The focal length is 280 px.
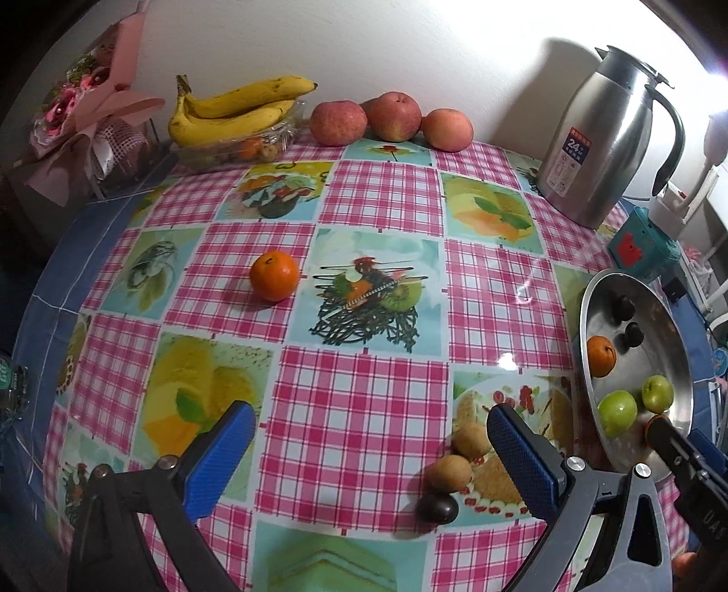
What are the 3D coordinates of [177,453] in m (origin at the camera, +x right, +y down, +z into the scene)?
(-0.145, 0.101, 0.157)

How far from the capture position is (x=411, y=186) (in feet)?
0.944

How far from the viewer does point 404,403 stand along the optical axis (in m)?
0.186

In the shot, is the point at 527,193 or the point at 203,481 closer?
the point at 203,481

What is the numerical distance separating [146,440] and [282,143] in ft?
1.217

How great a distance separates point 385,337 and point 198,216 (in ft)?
0.843

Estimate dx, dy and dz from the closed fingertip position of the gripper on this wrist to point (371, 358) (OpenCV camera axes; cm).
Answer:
(0.2, -0.7, 6.9)

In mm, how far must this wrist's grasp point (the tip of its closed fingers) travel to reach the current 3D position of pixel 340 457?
69

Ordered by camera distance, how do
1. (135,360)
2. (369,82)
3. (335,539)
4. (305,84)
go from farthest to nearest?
1. (369,82)
2. (305,84)
3. (135,360)
4. (335,539)

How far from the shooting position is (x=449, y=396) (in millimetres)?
189

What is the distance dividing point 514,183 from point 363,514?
0.410 m

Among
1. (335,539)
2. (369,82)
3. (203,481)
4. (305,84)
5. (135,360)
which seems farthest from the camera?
(369,82)

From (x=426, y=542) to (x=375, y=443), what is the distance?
0.081m

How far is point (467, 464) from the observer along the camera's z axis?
15.0cm

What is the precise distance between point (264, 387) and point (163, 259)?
0.639 feet

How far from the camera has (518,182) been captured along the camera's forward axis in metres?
0.318

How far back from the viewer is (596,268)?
0.254 m

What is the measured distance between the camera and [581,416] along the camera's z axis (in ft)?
0.583

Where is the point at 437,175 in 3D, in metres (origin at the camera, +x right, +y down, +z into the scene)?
(0.084, -0.177, 0.302)

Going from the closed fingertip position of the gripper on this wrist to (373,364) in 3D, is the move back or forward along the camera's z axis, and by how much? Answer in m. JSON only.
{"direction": "forward", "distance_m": 0.068}

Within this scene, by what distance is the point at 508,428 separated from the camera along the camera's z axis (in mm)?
88

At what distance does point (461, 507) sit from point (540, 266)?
23.7 cm

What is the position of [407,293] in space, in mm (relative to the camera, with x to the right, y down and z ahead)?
(32, -22, 226)

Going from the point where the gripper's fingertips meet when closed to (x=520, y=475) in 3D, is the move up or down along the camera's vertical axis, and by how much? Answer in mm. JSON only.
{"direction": "down", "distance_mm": 18}

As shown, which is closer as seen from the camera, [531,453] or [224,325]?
[531,453]

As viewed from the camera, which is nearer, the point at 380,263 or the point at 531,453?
the point at 531,453

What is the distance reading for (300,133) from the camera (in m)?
0.346
